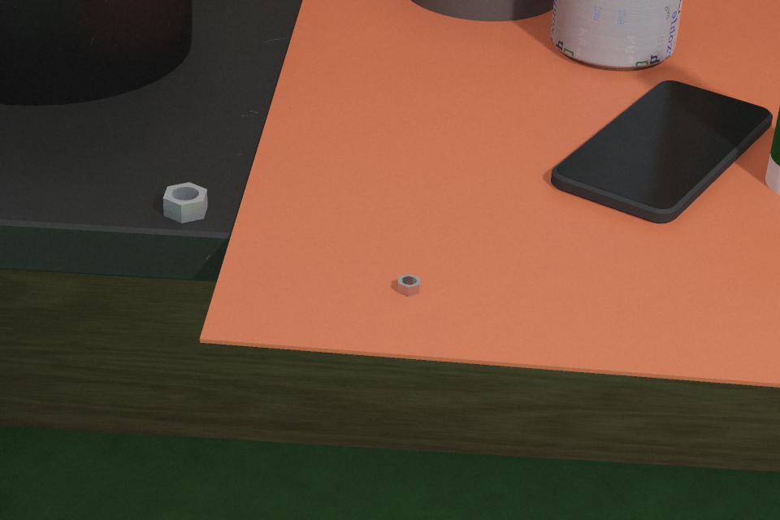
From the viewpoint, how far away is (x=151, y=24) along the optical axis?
0.829 metres

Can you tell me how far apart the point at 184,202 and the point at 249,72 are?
0.544 ft

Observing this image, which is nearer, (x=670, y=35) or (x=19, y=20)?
(x=19, y=20)

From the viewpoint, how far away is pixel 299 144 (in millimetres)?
791

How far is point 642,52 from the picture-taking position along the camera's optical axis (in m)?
0.874

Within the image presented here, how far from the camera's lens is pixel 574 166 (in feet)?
2.517

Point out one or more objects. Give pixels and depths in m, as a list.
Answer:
- nut (185, 202): 0.720 m

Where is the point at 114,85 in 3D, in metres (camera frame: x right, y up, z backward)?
(-0.150, 0.095, -0.829)

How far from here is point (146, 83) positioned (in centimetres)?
84.5

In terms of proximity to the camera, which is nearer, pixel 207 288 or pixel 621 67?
pixel 621 67

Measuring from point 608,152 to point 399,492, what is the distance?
88.5 centimetres

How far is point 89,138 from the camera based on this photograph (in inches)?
31.13

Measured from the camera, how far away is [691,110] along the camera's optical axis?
2.709 ft

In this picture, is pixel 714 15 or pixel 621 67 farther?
pixel 714 15

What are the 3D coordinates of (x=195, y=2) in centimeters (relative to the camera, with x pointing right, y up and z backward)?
(-12.1, 16.0, -94.6)

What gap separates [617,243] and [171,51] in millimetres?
287

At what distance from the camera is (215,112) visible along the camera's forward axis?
2.695 feet

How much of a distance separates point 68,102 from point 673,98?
329 mm
